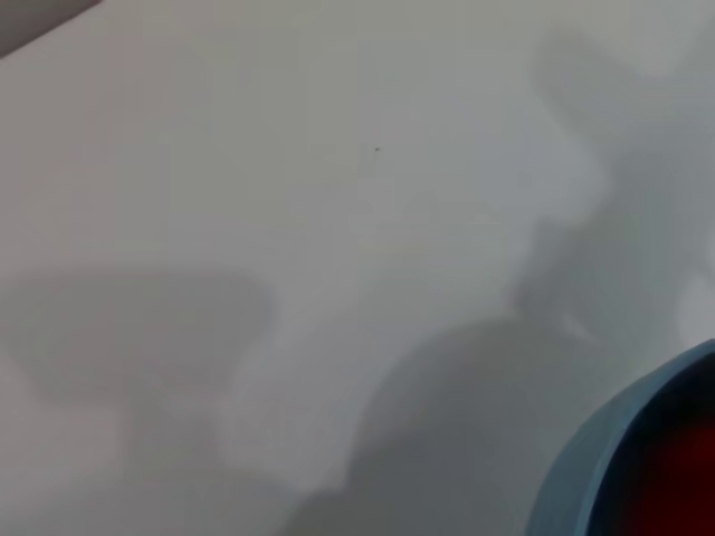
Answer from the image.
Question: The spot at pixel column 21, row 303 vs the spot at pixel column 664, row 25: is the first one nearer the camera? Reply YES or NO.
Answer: YES

